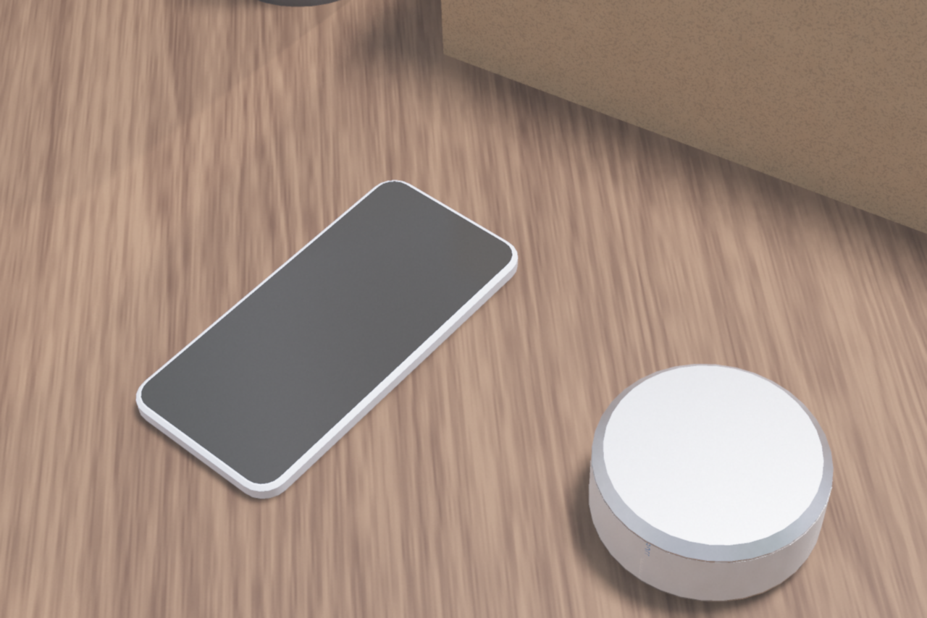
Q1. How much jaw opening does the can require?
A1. For the can, the width is 3.2 inches.

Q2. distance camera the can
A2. The can appears at a camera distance of 22.5 inches.

